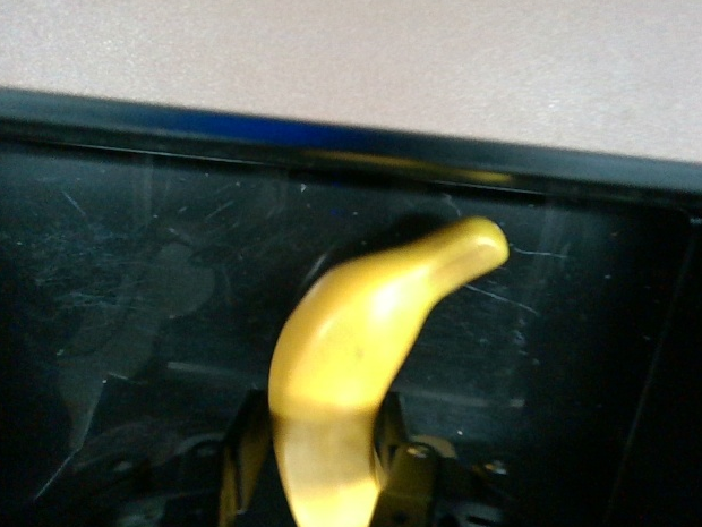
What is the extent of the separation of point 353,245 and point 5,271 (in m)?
0.130

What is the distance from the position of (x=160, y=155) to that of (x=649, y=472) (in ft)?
0.732

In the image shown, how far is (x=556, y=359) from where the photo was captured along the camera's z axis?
169 millimetres

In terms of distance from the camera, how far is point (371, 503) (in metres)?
0.139

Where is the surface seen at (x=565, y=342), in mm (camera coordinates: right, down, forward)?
(82, 30, 167)

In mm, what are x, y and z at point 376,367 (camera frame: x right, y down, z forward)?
(7, 30, 127)

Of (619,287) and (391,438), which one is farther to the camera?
(619,287)

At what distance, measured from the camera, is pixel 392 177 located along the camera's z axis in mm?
152

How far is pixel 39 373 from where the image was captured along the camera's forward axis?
0.172m

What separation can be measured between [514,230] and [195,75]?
122mm

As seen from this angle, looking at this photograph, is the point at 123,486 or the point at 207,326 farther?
the point at 207,326

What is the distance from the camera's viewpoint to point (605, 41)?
143 millimetres

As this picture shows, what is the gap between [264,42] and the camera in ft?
0.470

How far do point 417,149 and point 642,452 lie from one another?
0.152 meters

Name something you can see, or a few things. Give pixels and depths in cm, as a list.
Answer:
- banana (364,340): 12.5 cm

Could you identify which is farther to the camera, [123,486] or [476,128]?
[476,128]

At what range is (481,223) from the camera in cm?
12.7

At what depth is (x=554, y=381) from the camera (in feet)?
0.562
